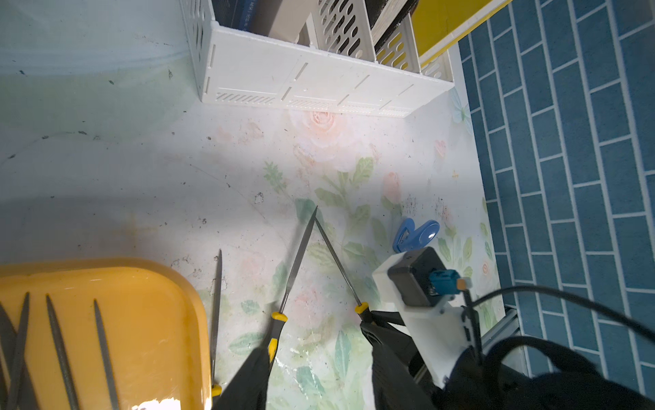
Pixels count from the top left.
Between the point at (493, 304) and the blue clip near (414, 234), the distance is thirty-six centimetres.
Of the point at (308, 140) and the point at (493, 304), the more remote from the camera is the point at (493, 304).
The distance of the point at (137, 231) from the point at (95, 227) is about three centimetres.
